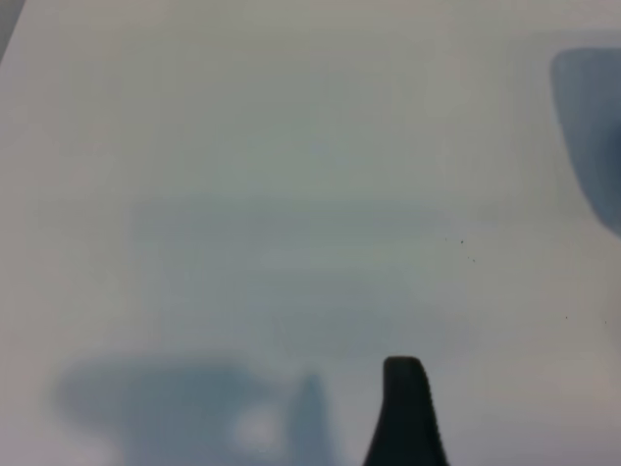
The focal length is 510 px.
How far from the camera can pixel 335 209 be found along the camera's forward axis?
0.375m

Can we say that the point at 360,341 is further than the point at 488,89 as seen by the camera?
No

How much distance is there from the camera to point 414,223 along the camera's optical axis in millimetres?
371

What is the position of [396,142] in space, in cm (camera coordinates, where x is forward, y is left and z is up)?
(40.7, -7.0, 7.3)

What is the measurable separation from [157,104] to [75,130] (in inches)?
2.65

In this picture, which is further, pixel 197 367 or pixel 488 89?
pixel 488 89

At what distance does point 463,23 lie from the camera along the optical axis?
47.5 centimetres

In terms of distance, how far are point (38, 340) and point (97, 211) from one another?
0.097m

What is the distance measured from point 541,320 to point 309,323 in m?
0.152

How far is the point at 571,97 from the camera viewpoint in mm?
435

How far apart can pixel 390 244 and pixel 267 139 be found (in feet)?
0.434

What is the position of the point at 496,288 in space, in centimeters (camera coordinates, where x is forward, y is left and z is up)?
(34.5, -12.7, -3.8)

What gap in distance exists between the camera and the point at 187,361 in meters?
0.319

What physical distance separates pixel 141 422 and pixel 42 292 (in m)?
0.113

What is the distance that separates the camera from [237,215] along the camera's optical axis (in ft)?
1.220

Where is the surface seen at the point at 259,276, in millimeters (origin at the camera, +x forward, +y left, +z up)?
(348, 35, -30)

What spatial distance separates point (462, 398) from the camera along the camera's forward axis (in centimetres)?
31.0

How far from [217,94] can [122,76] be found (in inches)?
3.33

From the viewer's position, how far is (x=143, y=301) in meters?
0.338

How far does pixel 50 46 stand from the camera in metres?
0.450
